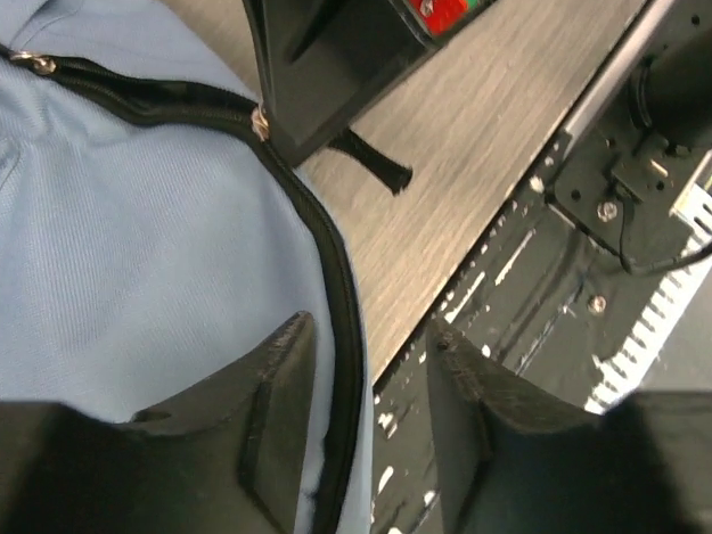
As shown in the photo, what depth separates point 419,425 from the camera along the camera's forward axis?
267 mm

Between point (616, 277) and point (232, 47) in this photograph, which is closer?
point (232, 47)

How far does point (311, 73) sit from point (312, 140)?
2.1 centimetres

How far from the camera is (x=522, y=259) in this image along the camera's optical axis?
281mm

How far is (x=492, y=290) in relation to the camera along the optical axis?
0.910ft

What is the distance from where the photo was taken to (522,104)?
28.6cm

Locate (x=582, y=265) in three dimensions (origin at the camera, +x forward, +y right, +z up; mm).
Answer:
(285, 134, 1)

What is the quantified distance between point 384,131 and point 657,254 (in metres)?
0.181

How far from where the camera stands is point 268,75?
14.4 cm

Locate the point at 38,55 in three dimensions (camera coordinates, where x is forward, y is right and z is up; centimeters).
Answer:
(20.0, -12.6, 8.4)

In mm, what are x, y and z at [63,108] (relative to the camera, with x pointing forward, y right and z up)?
(202, -118, 64)

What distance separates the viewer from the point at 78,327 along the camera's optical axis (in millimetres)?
197

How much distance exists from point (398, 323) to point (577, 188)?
131 millimetres

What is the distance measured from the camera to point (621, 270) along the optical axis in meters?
0.288

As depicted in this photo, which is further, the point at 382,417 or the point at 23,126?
the point at 382,417

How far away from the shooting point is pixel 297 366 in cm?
12.3

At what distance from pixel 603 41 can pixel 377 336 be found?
0.228m

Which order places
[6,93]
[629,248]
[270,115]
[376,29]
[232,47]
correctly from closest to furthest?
[376,29]
[270,115]
[6,93]
[232,47]
[629,248]

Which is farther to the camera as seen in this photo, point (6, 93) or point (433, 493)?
point (433, 493)

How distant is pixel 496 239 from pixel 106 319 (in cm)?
20.0

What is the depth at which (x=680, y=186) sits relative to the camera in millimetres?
293

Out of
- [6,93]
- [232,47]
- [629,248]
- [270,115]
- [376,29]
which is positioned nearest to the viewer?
[376,29]

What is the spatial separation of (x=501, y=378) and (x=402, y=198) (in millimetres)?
187
